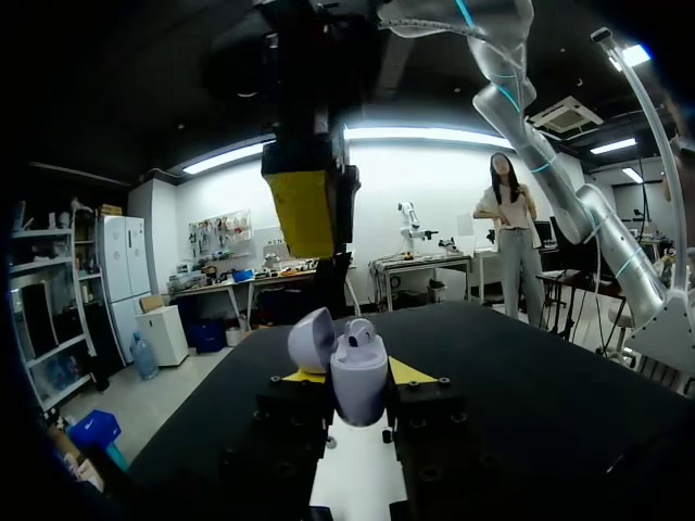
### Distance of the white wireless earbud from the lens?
The depth is 10.9 centimetres.

